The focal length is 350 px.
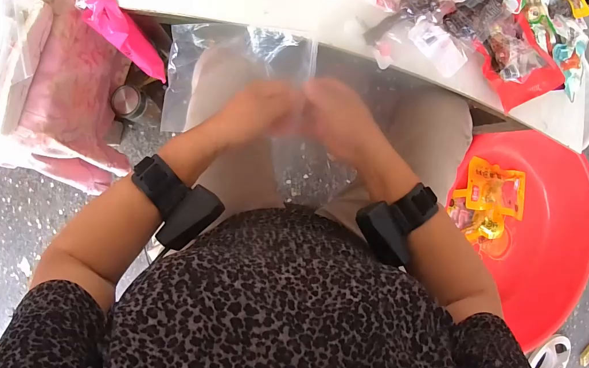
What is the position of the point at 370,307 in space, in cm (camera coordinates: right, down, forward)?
(5.1, 8.2, 22.0)

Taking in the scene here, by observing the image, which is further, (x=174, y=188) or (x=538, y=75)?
(x=538, y=75)

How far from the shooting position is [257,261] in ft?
0.82

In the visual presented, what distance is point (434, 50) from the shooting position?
15.51 inches

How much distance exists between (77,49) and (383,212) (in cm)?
52.4

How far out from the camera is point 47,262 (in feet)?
0.84

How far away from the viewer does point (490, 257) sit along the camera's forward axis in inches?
36.83

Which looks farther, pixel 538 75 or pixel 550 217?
pixel 550 217

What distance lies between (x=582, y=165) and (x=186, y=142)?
3.470ft

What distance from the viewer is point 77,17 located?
0.44 metres

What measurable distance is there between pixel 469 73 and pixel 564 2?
0.29 m

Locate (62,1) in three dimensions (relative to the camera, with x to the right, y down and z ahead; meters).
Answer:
(-0.359, -0.297, 0.411)

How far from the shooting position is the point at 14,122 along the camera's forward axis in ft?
1.28

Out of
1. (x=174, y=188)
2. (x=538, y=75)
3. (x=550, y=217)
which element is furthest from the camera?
(x=550, y=217)

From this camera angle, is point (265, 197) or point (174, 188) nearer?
point (174, 188)

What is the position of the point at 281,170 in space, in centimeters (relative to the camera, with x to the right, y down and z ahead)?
(-3.2, -3.3, 87.0)

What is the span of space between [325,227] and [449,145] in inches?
8.14

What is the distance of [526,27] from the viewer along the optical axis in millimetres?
402

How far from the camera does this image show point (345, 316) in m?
0.21

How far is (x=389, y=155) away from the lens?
361mm

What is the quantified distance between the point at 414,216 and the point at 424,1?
0.842ft

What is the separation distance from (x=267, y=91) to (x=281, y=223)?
0.15 meters

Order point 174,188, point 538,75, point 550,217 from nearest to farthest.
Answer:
point 174,188 < point 538,75 < point 550,217
